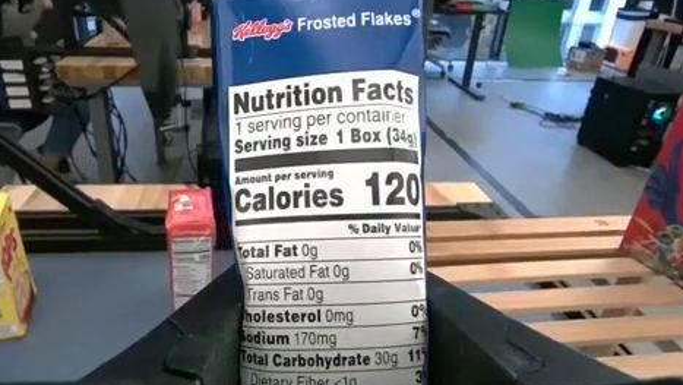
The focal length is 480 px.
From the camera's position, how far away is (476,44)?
15.549ft

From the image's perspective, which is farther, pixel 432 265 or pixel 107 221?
pixel 107 221

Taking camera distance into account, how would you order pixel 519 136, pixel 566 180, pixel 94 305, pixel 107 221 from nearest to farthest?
pixel 94 305 → pixel 107 221 → pixel 566 180 → pixel 519 136

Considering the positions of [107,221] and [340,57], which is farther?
[107,221]

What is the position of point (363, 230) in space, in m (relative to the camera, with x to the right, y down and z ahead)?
(0.004, 0.007, 0.084)

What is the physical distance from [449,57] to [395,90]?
519.7cm

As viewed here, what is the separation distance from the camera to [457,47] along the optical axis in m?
4.964

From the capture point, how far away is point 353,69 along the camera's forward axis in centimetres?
8.6

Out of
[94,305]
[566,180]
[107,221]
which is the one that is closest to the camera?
[94,305]

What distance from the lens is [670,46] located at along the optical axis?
3.458 meters

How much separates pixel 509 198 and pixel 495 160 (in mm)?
545

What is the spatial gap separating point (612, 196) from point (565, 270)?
2.769m

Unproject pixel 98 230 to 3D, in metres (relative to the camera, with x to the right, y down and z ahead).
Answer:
(-0.307, 0.048, 0.570)

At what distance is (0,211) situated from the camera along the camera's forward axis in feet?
1.302

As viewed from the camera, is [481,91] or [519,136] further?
[481,91]

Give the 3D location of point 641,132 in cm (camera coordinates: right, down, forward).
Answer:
(184.0, -36.8, 314.3)

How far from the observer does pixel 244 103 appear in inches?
3.44

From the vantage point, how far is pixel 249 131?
8.7 cm

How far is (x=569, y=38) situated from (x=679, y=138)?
5.423 m

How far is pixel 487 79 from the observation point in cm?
508.4

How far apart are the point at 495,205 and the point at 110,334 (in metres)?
0.554

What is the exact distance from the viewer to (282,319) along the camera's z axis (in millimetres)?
83

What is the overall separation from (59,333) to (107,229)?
157 mm
